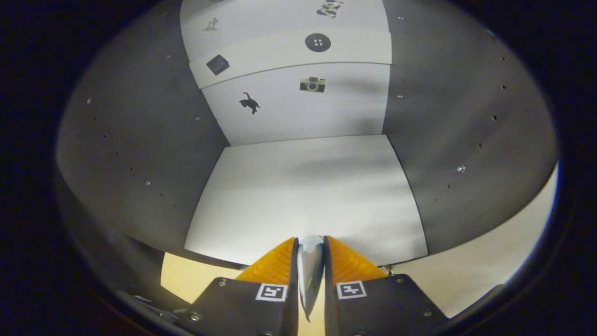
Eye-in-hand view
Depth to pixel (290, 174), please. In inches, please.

10.7

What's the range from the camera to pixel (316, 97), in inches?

11.7

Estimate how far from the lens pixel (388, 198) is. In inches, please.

8.3

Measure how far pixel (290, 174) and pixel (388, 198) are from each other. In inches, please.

6.0

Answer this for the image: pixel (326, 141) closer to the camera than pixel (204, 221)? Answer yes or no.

no

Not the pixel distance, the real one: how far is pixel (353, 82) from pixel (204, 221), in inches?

14.5

